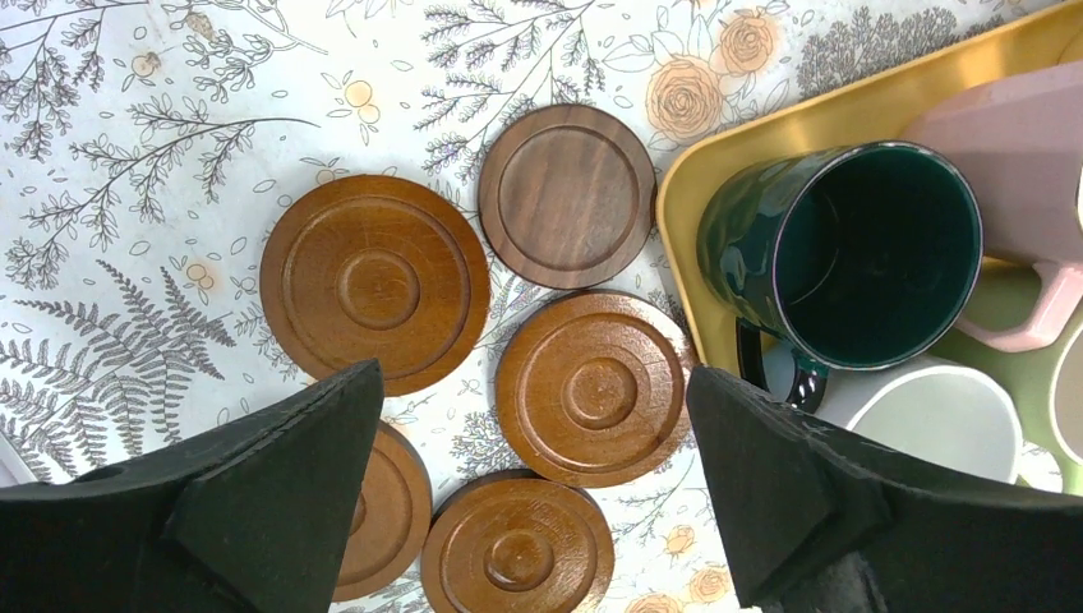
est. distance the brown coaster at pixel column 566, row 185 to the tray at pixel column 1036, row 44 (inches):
10
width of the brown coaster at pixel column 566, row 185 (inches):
3
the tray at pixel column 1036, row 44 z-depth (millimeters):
283
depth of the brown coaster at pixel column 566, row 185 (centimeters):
27
